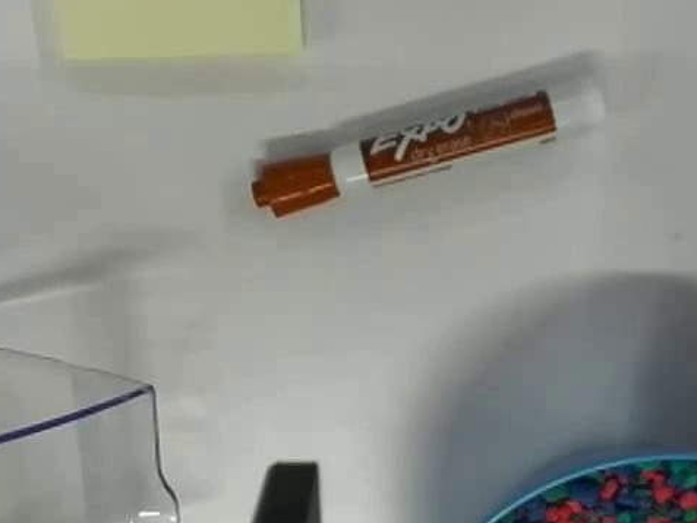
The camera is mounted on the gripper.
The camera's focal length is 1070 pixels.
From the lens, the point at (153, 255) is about 382 mm away.
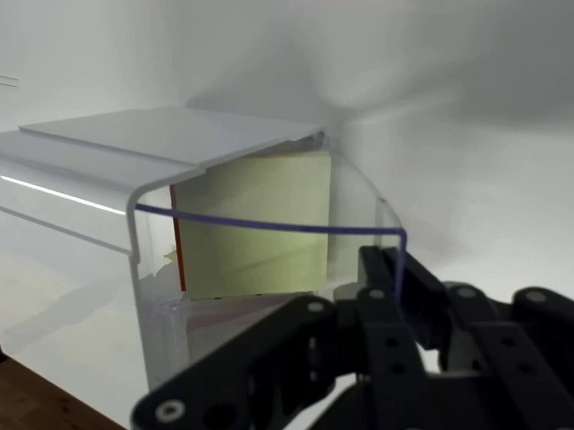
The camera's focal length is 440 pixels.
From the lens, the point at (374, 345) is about 95 mm away.
